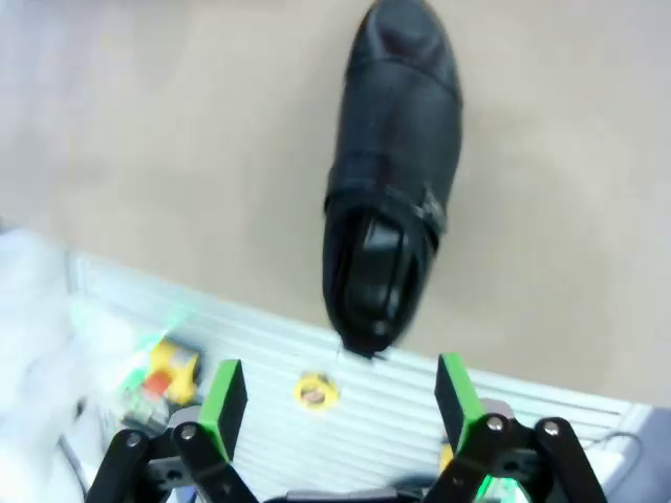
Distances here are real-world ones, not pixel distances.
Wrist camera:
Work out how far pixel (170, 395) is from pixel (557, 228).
63.5 centimeters

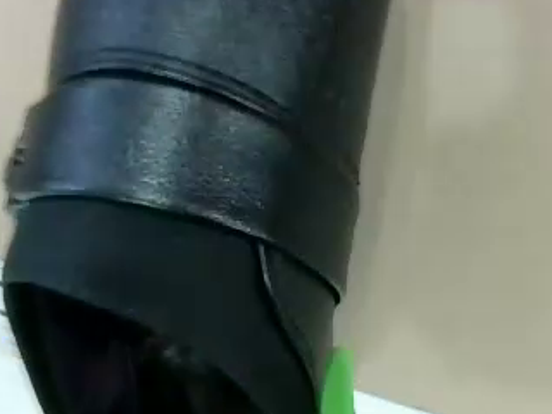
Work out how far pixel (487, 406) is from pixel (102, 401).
17.1 centimeters

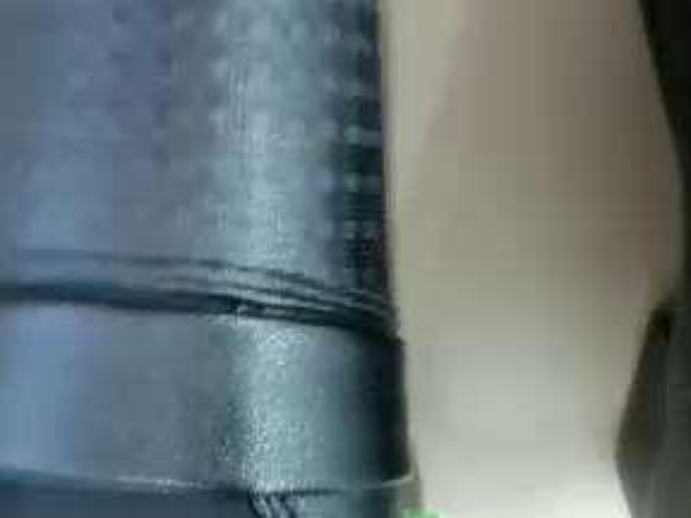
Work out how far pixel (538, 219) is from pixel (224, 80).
11.4 centimeters

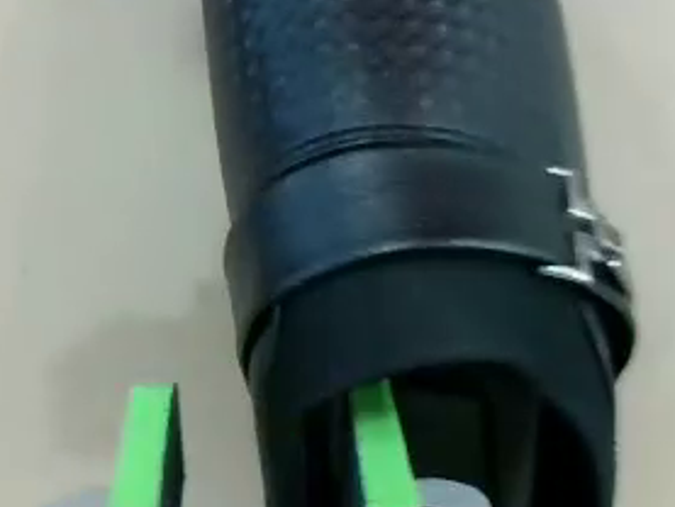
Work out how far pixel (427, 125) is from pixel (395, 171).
1.2 centimeters

